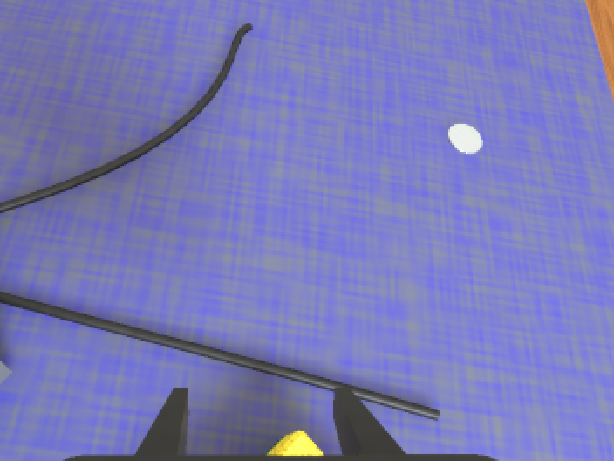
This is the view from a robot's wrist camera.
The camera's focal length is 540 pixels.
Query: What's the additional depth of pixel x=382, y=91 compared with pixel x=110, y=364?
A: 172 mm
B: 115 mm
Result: B: 115 mm
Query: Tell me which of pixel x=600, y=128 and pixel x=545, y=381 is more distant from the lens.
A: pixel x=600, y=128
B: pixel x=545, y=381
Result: A: pixel x=600, y=128
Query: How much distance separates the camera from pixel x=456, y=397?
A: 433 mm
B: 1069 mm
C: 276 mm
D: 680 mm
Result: C: 276 mm
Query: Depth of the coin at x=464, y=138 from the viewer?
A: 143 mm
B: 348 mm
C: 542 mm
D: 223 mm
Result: B: 348 mm
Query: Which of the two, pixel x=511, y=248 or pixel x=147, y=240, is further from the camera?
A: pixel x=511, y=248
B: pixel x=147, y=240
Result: A: pixel x=511, y=248
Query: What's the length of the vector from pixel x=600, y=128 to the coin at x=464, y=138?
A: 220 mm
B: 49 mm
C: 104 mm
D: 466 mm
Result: C: 104 mm
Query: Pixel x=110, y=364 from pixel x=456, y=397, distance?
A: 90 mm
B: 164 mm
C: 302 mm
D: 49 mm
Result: B: 164 mm
